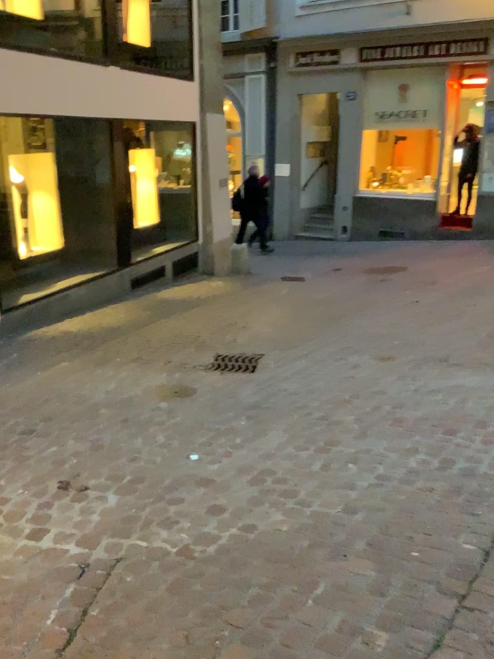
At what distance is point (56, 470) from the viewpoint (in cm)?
321

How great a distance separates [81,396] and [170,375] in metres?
0.72

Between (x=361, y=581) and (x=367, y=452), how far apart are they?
112cm

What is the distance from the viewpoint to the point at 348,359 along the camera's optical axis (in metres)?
4.99

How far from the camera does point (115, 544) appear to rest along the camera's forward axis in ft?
8.43

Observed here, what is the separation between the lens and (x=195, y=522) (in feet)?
8.93

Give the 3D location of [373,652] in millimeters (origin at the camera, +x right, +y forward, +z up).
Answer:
(368, 1925, -940)

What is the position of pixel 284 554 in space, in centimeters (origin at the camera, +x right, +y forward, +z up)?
(14, 246, -84)

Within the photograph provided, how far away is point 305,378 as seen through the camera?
462 centimetres

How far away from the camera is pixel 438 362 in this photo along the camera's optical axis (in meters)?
4.79

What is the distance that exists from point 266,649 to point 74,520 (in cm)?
112

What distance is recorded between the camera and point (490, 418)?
145 inches

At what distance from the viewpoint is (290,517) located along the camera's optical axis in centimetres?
273

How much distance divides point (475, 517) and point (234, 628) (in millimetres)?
1116

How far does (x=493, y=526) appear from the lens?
2551mm

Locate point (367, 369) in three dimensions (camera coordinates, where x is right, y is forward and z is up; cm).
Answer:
(87, 474, -29)
